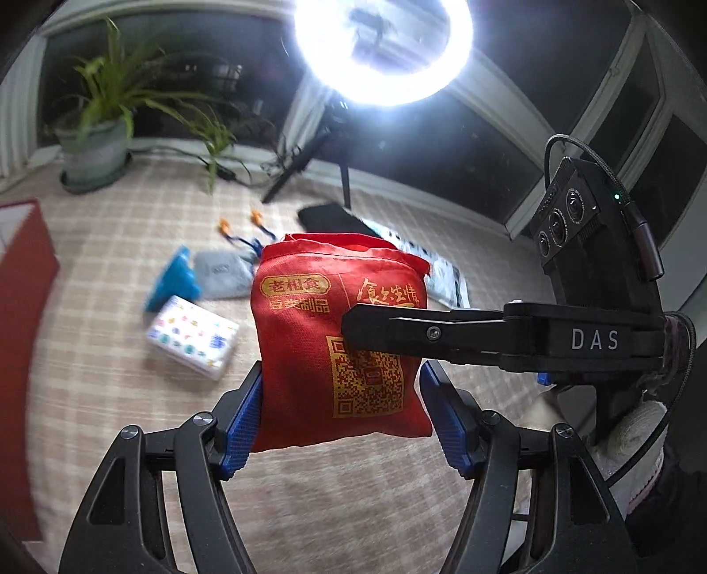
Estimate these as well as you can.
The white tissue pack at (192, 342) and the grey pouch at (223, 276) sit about 10 centimetres from each other.
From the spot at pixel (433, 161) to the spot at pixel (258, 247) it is 55 centimetres.
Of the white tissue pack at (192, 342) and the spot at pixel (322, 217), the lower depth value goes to the white tissue pack at (192, 342).
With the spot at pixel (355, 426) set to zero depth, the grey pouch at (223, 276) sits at 17 centimetres.
